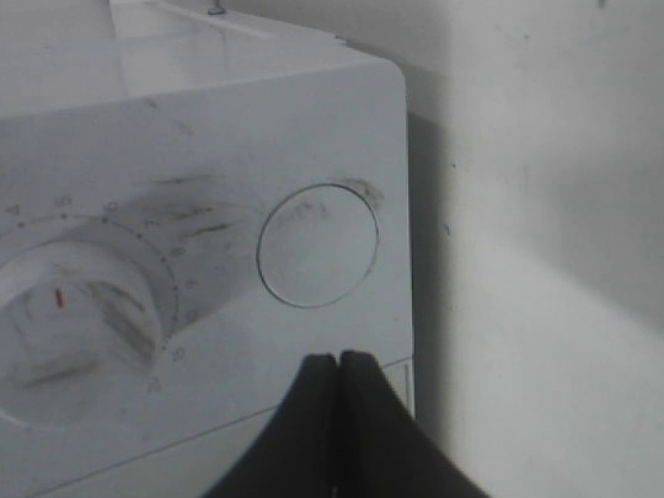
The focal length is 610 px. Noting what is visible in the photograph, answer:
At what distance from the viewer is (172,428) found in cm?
16.7

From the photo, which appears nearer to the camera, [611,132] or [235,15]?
[611,132]

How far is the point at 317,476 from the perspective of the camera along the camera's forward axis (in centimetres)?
7.7

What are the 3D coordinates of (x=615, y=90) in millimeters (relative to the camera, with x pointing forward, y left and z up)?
(121, -56, 31)

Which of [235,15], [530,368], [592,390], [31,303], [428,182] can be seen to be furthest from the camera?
[235,15]

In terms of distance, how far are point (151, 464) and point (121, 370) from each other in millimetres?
46

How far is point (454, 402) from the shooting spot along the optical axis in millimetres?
213

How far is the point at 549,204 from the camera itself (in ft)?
0.48

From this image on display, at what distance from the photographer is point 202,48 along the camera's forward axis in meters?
0.19

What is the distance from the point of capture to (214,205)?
14.8cm

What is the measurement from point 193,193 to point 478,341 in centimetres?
9.8

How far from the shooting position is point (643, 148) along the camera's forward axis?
11.8cm

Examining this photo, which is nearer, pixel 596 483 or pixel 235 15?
pixel 596 483

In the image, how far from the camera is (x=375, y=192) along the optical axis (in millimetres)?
167

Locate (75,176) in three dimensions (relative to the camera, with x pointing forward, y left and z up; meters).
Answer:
(0.133, 0.055, 0.016)

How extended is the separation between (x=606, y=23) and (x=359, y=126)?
6.1cm

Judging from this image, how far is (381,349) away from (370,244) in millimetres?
37

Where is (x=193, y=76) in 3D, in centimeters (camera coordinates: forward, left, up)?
(14.7, 3.3, 4.1)

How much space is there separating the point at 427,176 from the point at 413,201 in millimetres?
14

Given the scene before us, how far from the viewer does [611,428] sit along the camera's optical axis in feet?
0.47

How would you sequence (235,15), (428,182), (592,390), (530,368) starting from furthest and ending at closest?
(235,15)
(428,182)
(530,368)
(592,390)

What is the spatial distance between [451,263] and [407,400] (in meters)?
0.05

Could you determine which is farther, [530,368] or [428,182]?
[428,182]
